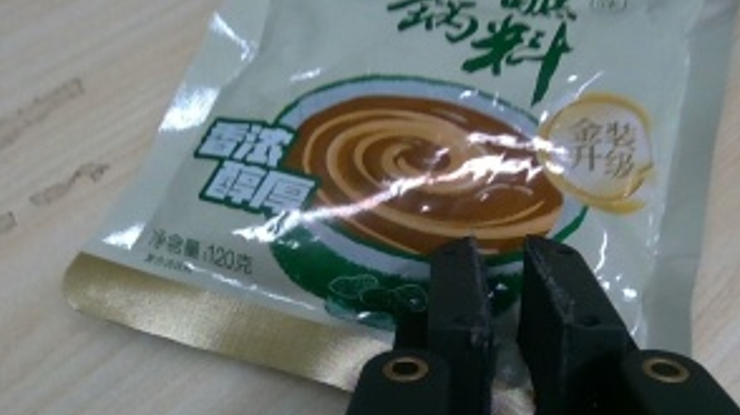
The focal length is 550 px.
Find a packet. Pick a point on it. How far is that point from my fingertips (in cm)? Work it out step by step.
Where the fingertips would meet: at (499, 285), depth ≈ 11.4 cm
Packet: at (439, 94), depth ≈ 12.3 cm
Forward = object depth − fingertip depth = 12.3 − 11.4 = 0.9 cm
Right of the fingertips ≈ -1.3 cm
Down from the fingertips ≈ -4.2 cm
Straight-line distance = √(forward² + right² + down²) = √(0.9² + (-1.3)² + (-4.2)²) = 4.5 cm
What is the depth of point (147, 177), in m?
0.131
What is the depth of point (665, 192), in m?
0.124
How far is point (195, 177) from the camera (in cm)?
12.2
